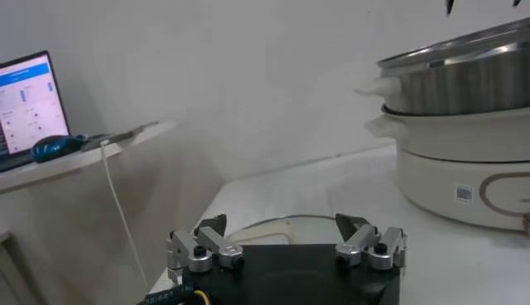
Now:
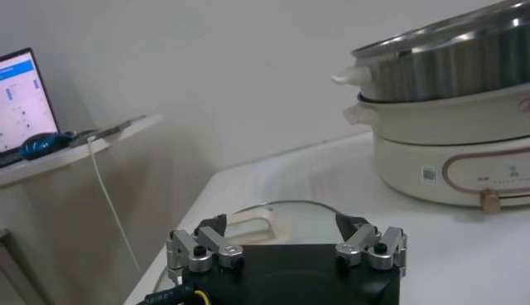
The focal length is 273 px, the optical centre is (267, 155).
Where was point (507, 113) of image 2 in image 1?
out of view
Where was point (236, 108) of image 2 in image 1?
[249, 118]
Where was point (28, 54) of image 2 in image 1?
[45, 57]
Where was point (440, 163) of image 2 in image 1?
[478, 182]
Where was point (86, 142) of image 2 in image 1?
[99, 146]
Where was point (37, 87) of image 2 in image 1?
[51, 90]
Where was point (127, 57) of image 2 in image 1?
[143, 63]
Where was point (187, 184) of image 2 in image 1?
[196, 193]
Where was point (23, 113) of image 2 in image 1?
[35, 115]
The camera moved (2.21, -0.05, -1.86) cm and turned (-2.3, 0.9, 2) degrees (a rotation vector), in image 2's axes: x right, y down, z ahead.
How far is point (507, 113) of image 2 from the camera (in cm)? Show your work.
In image 1: out of view, so can't triangulate
Depth ≈ 27.4 cm
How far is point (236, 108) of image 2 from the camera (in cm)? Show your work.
In image 1: (249, 118)
Lens distortion: small
With the camera's turn undone = (249, 118) rotated by (2.3, -0.9, -2) degrees = (243, 107)
Disparity in x = 243 − 236 = 7 px, too small to triangulate
Depth ≈ 73.9 cm
